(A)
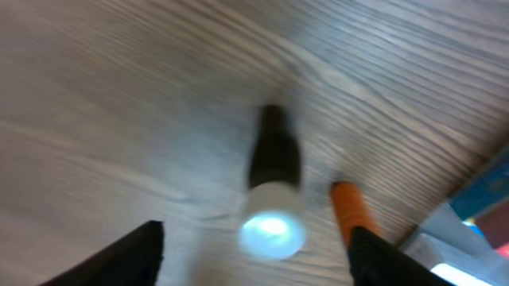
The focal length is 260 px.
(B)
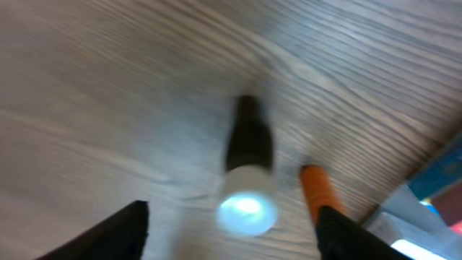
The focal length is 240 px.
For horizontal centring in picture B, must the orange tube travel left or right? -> left
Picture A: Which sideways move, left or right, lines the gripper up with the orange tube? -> right
